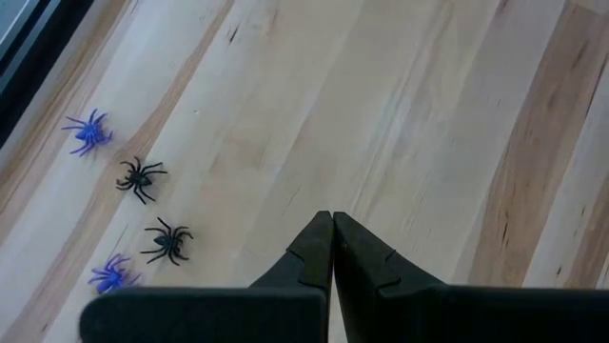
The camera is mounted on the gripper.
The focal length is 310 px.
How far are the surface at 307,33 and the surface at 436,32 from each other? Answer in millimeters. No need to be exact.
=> 95mm
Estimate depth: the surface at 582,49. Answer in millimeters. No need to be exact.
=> 224mm
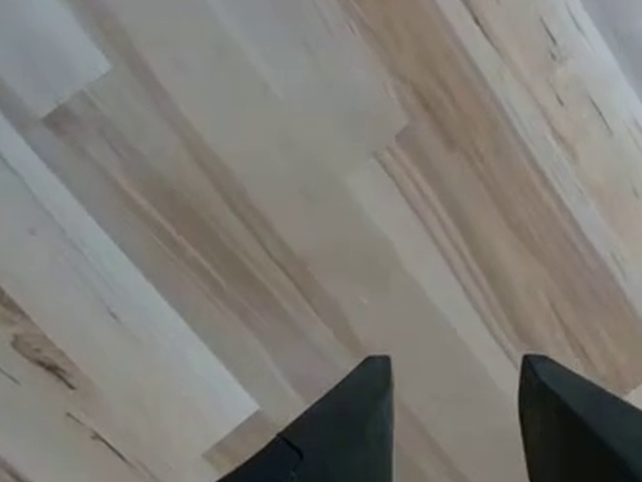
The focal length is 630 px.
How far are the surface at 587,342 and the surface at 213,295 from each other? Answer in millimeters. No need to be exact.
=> 174mm
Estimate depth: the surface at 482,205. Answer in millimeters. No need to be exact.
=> 276mm
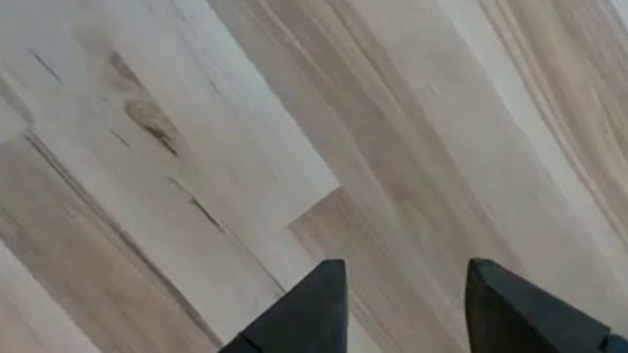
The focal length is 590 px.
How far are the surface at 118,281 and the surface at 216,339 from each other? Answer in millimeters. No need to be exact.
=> 51mm
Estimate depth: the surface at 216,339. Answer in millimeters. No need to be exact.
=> 276mm
